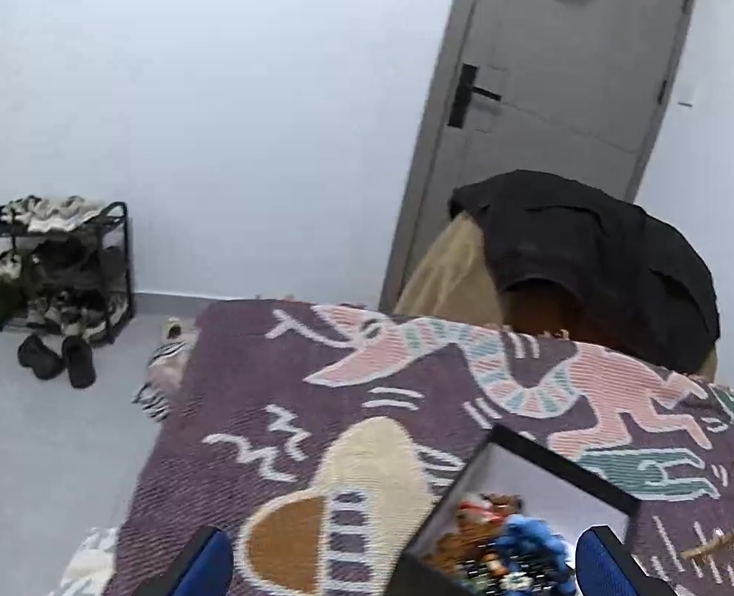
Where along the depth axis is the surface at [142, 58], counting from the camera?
1.33 meters
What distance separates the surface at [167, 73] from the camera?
1.37 meters
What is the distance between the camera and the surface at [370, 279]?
1.78 meters
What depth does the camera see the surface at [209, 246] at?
1.68 meters
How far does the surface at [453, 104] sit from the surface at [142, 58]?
1.10 meters
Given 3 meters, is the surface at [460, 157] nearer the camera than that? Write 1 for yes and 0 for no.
1
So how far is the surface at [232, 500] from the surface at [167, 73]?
1.60 meters
